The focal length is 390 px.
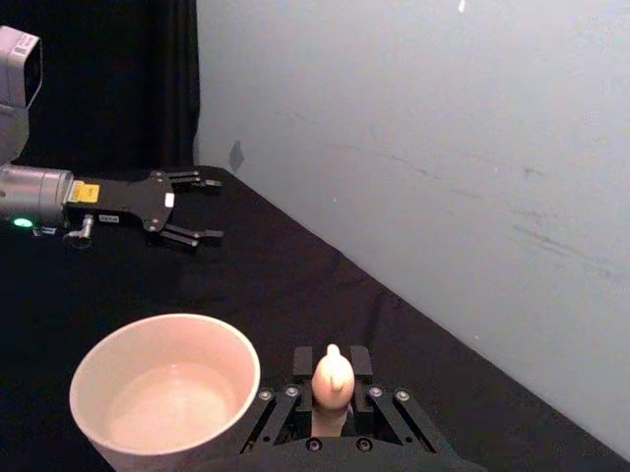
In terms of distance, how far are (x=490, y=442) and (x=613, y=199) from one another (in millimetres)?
243

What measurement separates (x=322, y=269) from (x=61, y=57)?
0.717 m

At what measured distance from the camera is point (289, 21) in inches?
25.03

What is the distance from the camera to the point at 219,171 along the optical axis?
89.7 cm

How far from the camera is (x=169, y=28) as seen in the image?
0.871 m

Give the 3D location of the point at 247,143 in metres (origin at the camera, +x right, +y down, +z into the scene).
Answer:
(-0.139, -0.198, 0.824)

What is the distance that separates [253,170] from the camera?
0.824 metres

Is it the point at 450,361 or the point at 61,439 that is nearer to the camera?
the point at 61,439

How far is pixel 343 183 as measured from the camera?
61.0 cm

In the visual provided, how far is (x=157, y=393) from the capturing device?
1.072 feet

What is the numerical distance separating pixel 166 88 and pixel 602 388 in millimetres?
979

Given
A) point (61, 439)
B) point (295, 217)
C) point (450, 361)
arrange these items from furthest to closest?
point (295, 217)
point (450, 361)
point (61, 439)

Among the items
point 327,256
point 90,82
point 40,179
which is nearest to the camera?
point 40,179

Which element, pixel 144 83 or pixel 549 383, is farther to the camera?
pixel 144 83

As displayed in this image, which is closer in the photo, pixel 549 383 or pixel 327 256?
pixel 549 383

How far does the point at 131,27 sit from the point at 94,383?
2.772ft

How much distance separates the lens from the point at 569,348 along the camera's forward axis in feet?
1.266

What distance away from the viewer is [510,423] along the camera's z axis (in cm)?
37.1

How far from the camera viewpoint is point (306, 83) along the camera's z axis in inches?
24.92

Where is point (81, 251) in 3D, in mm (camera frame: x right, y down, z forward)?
(-317, 21, 528)

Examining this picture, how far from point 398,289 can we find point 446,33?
0.331m

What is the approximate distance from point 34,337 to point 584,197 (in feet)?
1.779

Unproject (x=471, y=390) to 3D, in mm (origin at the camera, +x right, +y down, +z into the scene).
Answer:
(165, 162, 402)
